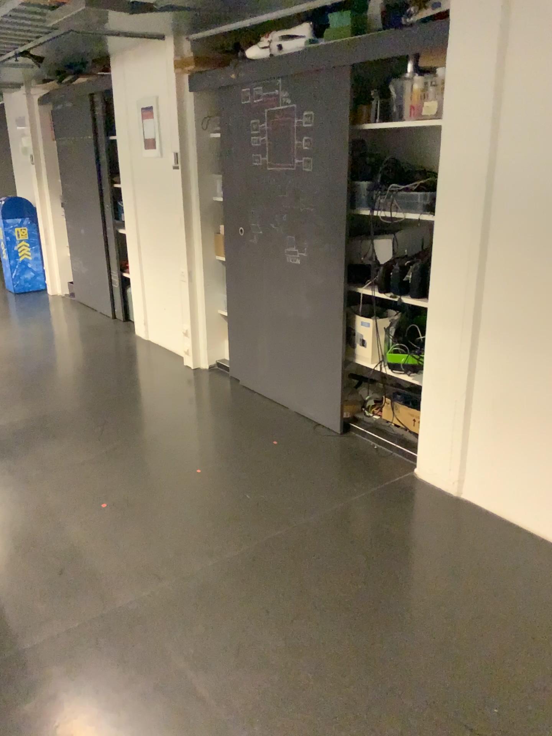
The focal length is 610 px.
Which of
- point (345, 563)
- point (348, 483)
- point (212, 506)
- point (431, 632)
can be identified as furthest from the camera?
point (348, 483)

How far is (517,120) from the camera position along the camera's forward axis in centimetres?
220

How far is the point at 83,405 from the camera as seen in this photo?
3883 millimetres

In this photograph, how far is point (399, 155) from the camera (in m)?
3.30

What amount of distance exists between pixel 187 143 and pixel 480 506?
2917 mm

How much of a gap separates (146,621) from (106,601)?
7.6 inches

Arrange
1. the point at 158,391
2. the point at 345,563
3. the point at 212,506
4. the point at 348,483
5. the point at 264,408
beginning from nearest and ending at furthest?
the point at 345,563 < the point at 212,506 < the point at 348,483 < the point at 264,408 < the point at 158,391

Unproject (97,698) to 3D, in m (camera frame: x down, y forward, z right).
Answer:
(0.98, 1.77, -0.51)

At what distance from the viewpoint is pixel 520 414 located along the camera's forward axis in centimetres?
245

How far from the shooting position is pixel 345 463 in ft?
10.3

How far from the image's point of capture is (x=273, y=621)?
2.06 m

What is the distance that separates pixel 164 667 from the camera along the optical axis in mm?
1875

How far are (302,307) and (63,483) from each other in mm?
1576

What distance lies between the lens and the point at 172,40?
3934mm

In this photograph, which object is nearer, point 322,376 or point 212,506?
point 212,506

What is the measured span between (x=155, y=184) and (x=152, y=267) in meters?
0.67

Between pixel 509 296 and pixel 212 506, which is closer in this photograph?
pixel 509 296

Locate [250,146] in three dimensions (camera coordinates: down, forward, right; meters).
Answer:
(-1.25, 3.57, -0.14)

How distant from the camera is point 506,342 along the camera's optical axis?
2.44 metres

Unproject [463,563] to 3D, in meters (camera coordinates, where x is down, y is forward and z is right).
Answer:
(0.78, 2.33, 0.72)

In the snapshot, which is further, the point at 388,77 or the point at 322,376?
the point at 322,376

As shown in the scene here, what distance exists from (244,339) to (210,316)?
46 centimetres

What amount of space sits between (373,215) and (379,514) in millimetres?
1424
